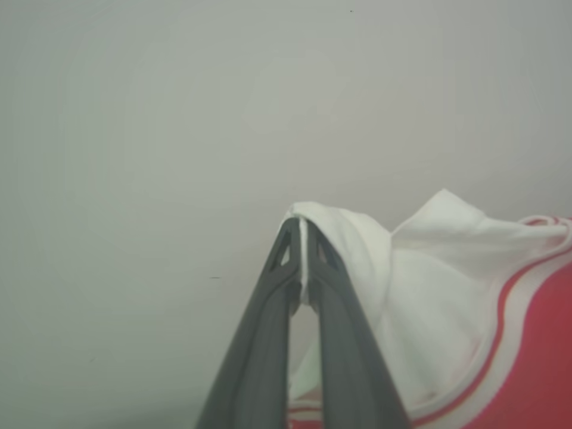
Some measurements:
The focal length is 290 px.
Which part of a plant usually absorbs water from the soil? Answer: The roots
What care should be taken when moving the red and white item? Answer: Lift it gently, without tugging or snagging
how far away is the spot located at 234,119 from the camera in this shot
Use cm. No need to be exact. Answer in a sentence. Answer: Judging by eye, the spot located at 234,119 is 36 cm from the camera.
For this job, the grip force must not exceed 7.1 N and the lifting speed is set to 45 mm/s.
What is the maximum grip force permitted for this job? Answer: 7.1 N
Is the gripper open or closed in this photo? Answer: Closed
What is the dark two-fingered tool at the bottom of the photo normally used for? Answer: Gripping and holding objects
